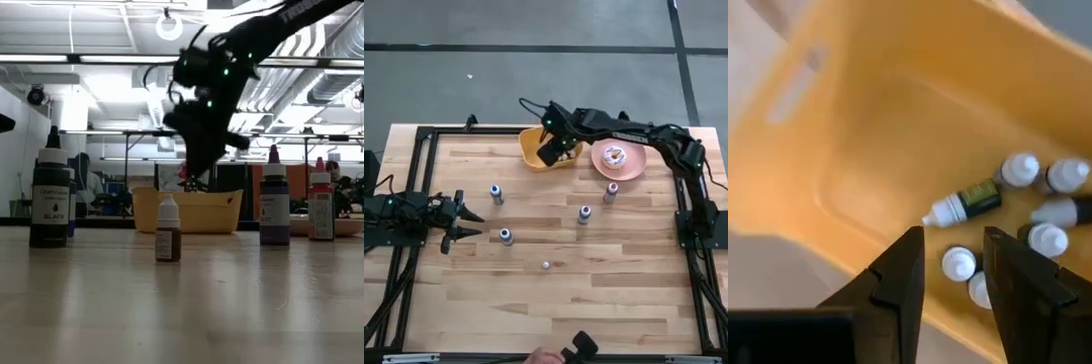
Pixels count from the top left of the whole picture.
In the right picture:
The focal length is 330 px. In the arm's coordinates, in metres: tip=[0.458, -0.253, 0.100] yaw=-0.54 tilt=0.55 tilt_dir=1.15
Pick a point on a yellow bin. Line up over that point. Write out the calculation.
Yellow bin: at (900, 130)
Going straight down, the gripper lands at: (953, 241)
Error right in the picture ≈ -0.035 m
Error up in the picture ≈ 0.071 m
Picture right, in the arm's axes = (cos(yaw), sin(yaw)) = (cos(-0.54), sin(-0.54)) = (0.858, -0.514)
Picture up, in the arm's axes = (-sin(yaw), cos(yaw)) = (0.514, 0.858)
Move = error right × picture right + error up × picture up = -0.035 × (0.858, -0.514) + 0.071 × (0.514, 0.858) = (0.006, 0.079) m
New position = tip + move = (0.458, -0.253) + (0.006, 0.079) = (0.464, -0.174) m
Length of the move = √(0.006² + 0.079²) = 0.079 m
Already lined up (within 0.02 m)? 0.079 ≥ 0.02, so no
